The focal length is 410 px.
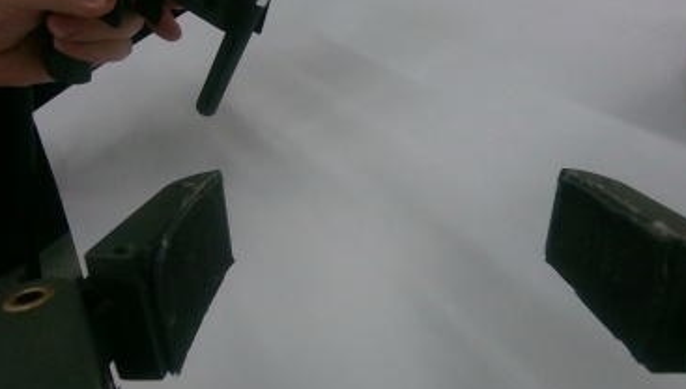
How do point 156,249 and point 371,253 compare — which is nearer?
point 156,249

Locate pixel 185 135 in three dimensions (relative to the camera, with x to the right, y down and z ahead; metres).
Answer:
(-0.129, -0.049, 0.342)

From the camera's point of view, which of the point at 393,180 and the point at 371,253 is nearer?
the point at 371,253

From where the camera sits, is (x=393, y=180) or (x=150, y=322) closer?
(x=150, y=322)

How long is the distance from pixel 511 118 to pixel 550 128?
0.02m

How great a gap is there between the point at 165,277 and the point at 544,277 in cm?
15.1

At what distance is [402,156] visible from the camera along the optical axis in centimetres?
23.9

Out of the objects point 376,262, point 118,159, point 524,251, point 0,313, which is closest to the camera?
point 0,313

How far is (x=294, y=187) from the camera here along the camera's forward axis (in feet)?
0.84

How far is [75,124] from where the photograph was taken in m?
0.44

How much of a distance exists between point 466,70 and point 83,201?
0.31 meters

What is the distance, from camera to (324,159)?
0.26 m

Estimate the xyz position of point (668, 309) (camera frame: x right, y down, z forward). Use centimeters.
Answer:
(5.6, 2.0, 6.6)

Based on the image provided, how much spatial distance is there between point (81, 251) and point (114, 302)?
0.879ft

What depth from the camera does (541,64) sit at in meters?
0.25

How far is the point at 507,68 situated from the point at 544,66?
0.072 feet

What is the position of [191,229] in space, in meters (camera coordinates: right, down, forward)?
(-0.031, 0.007, 0.084)

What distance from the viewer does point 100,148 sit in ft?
1.26

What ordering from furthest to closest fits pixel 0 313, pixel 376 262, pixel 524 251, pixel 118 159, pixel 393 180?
1. pixel 118 159
2. pixel 393 180
3. pixel 376 262
4. pixel 524 251
5. pixel 0 313

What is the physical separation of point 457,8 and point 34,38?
29.1 centimetres

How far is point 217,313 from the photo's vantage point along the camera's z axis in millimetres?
215

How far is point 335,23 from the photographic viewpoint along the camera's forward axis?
37.2cm

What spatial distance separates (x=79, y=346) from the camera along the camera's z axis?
58 mm
